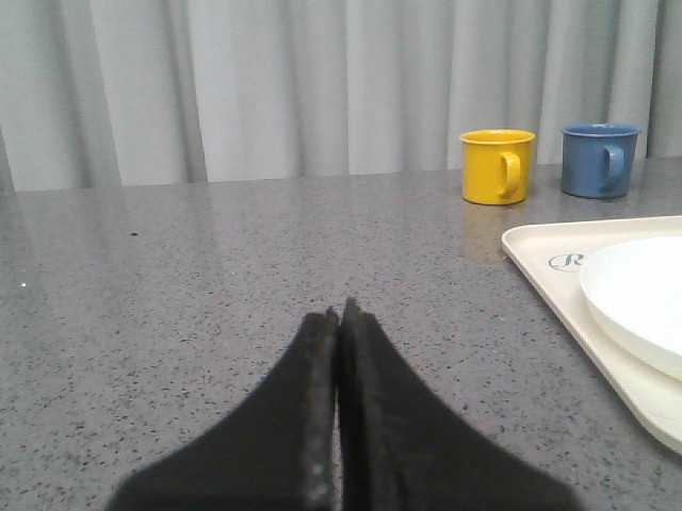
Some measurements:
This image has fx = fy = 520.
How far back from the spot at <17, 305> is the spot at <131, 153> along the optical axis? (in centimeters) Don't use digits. thirty-two centimetres
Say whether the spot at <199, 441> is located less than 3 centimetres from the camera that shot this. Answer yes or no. no
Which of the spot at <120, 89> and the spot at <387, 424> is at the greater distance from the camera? the spot at <120, 89>
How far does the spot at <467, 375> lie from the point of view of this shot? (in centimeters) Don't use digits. twenty-seven centimetres
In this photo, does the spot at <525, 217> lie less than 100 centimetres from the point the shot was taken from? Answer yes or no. yes
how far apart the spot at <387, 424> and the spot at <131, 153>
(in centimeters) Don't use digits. seventy-one centimetres
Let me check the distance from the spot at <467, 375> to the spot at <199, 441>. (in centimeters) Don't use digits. twenty-three centimetres
